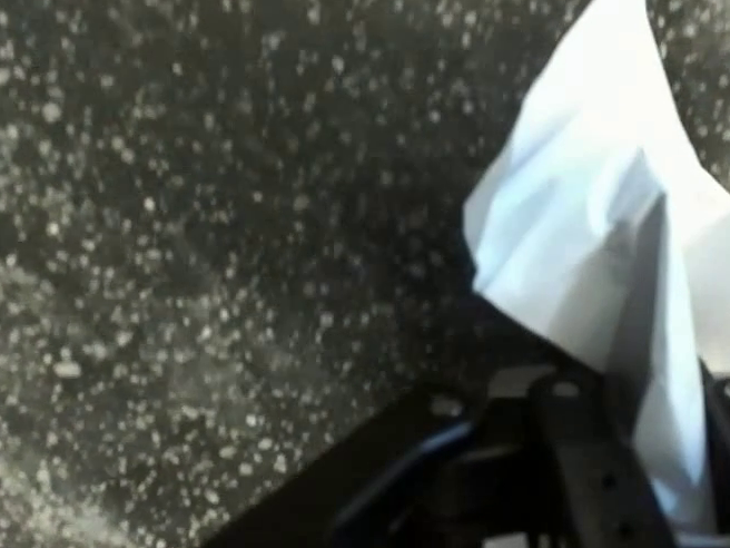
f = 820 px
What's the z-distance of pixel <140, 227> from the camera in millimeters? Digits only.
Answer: 172
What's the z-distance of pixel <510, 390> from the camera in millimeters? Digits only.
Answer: 139
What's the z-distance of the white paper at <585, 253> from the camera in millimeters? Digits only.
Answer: 140
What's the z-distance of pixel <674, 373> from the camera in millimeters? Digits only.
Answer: 119
